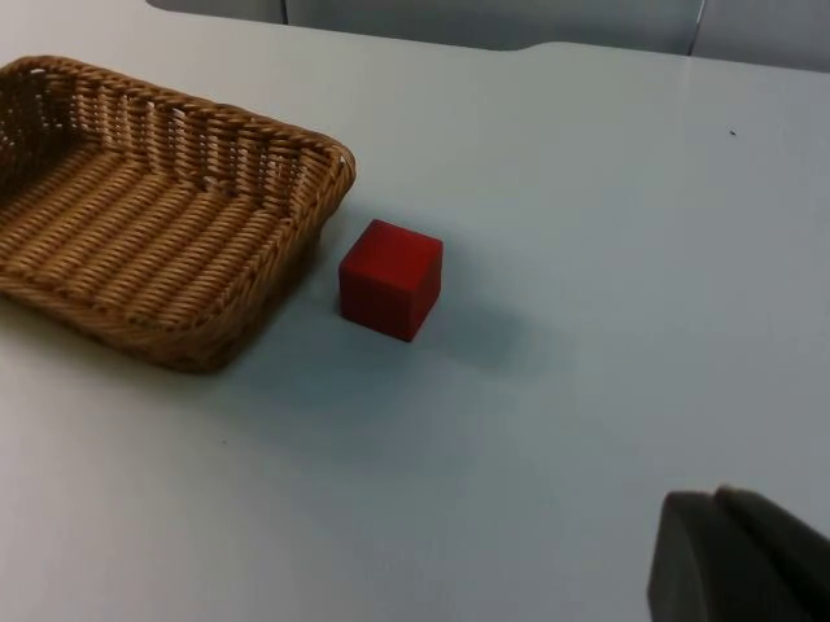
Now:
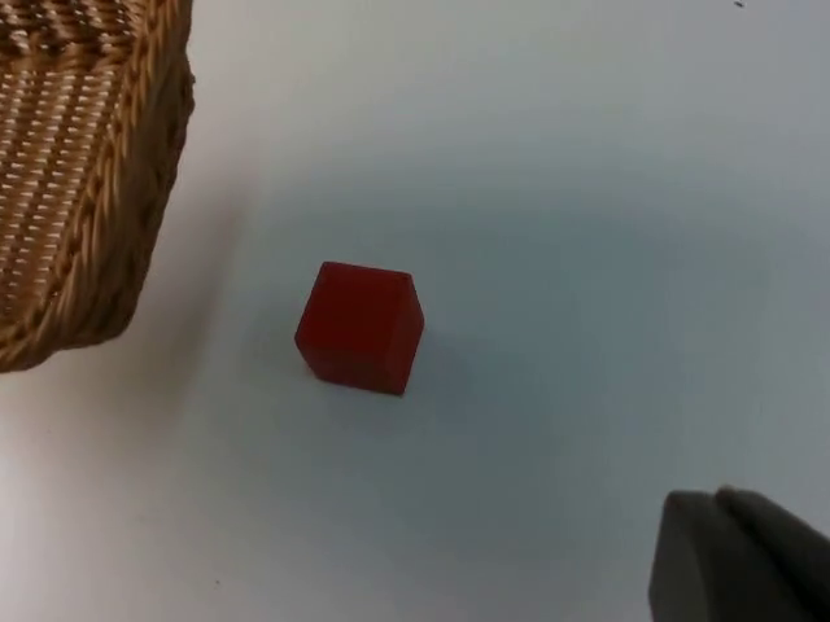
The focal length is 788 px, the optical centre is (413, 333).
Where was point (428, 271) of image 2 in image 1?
[450, 261]
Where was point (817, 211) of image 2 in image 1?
[767, 283]
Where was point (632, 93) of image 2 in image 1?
[636, 175]
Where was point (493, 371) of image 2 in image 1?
[490, 340]
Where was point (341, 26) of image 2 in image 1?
[411, 81]
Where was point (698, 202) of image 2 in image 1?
[675, 258]
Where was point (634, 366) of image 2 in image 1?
[606, 358]
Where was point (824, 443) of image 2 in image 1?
[747, 440]
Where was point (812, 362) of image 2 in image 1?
[747, 382]
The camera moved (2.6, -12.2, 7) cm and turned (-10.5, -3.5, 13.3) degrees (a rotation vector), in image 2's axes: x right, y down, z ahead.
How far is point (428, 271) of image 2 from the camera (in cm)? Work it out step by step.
Same point in image 1: (450, 261)
Lens distortion: small
Without the rotation = (450, 261) rotated by (10.5, 3.5, -13.3) degrees = (465, 99)
Parallax in y = 99 - 271 = -172 px
Pixels from centre = 99 - 333 = -234 px
Depth = (focal length · move down - pixels from centre · move ahead) / parallax = (788 · (-12.2) - (-234) · 7) / (-172) = (-9613.6 - (-1638)) / (-172) = -7975.6 / (-172) = 46.4 cm
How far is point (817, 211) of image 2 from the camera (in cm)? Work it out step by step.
Same point in image 1: (767, 283)
Lens distortion: small
Without the rotation = (767, 283) rotated by (10.5, 3.5, -13.3) degrees = (802, 39)
Parallax in y = 39 - 211 = -172 px
Pixels from centre = 39 - 333 = -294 px
Depth = (focal length · move down - pixels from centre · move ahead) / parallax = (788 · (-12.2) - (-294) · 7) / (-172) = (-9613.6 - (-2058)) / (-172) = -7555.6 / (-172) = 43.9 cm
